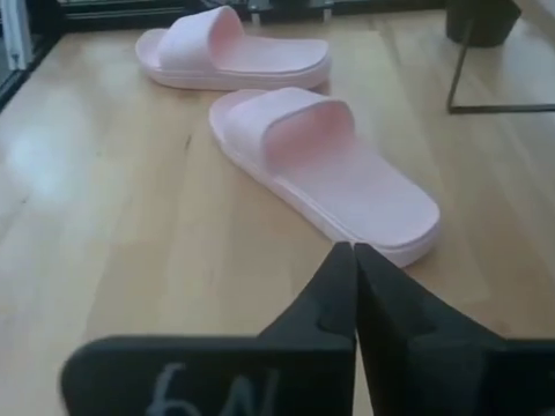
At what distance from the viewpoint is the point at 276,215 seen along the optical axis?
1.024 ft

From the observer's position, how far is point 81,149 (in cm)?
39.5

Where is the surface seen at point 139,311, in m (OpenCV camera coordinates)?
(-0.094, 0.071, 0.266)

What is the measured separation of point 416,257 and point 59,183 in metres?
0.323

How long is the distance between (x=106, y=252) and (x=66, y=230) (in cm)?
4.8

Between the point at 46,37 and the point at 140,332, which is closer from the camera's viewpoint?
the point at 140,332

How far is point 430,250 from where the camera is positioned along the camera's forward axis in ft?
0.901

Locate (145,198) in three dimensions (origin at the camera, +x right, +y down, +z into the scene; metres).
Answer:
(-0.115, -0.009, 0.340)

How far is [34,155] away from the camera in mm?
395

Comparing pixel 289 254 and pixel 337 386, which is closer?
pixel 337 386

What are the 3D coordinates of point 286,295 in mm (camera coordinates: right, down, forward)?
(7, 61, 262)

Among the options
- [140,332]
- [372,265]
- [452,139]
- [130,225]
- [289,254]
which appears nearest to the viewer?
[372,265]

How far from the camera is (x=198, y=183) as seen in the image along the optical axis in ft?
1.137

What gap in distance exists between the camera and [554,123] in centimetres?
35.8

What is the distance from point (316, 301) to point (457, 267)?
0.231 m

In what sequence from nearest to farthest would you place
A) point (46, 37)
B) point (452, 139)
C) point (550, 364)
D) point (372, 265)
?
point (550, 364)
point (372, 265)
point (452, 139)
point (46, 37)

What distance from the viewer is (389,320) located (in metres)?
0.066

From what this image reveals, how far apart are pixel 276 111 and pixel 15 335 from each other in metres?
0.241

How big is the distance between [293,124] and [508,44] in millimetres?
372

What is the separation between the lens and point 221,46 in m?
0.432

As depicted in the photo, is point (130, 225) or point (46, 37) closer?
point (130, 225)

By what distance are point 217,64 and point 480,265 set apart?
0.334 metres

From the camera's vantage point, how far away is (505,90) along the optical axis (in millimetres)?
403
